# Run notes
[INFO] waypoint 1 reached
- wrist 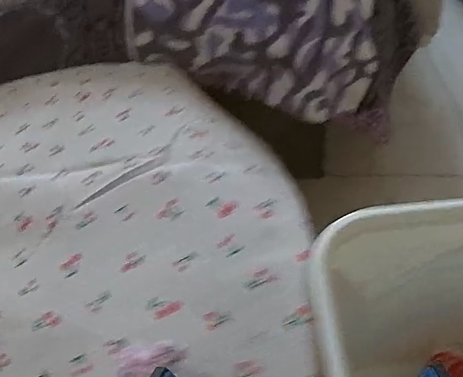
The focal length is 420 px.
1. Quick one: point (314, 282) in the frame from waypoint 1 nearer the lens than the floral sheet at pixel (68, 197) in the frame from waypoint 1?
Yes
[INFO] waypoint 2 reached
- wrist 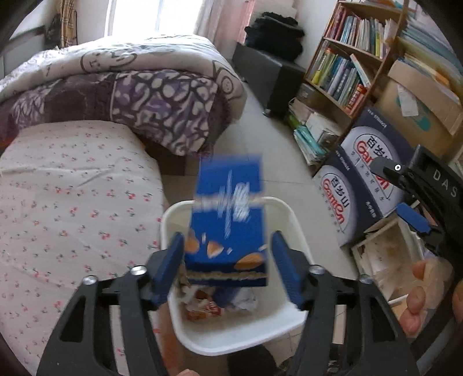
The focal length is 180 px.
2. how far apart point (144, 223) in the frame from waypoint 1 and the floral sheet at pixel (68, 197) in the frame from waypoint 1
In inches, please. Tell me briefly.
Roughly 2.8 inches.
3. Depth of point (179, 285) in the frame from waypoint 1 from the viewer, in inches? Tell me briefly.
About 9.1 inches from the camera.
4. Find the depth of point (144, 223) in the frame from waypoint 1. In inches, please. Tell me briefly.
Roughly 10.6 inches.
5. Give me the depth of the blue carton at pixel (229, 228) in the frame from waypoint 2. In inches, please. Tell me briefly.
About 4.5 inches from the camera.
